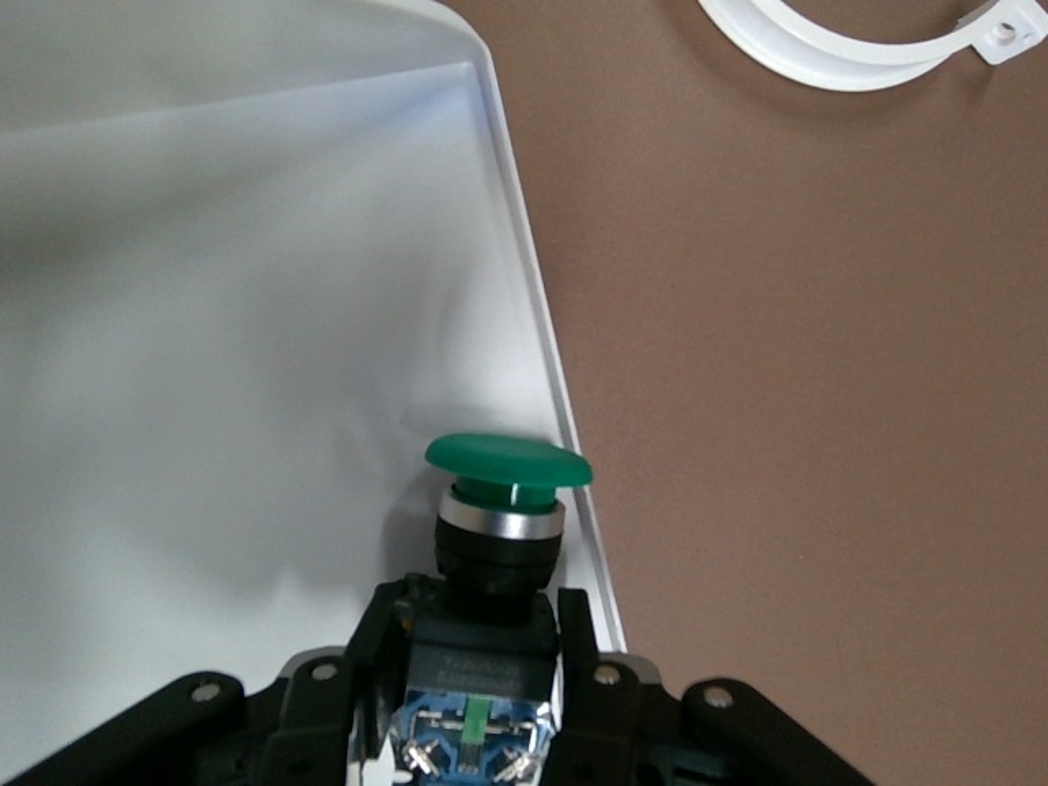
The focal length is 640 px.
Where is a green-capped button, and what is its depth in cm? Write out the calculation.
Location: (514, 474)
Endpoints: (436, 465), (589, 480)
Apparent span = sqrt((589 - 436)^2 + (480 - 465)^2) = 154 px
Physical span: about 3.6 cm
Distance from the camera = focal length * physical span / apparent span = 640 * 3.6 / 154 = 15.0 cm
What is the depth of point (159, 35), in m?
0.139
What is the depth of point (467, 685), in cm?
13.4
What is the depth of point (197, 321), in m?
0.158
